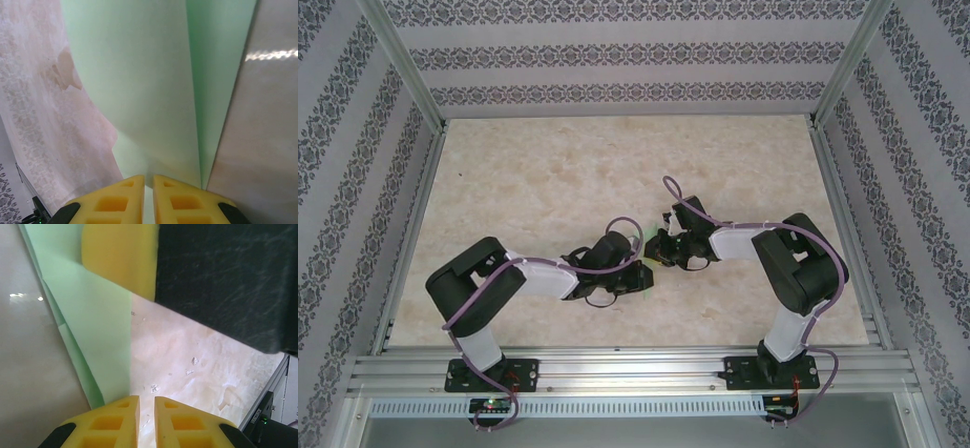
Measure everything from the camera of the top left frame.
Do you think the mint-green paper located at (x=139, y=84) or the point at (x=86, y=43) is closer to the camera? The mint-green paper located at (x=139, y=84).
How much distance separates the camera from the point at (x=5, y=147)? 55.3 cm.
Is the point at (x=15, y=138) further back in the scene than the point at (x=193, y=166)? Yes.
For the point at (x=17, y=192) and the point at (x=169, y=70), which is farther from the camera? The point at (x=17, y=192).
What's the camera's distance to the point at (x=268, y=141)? 5.3 cm.
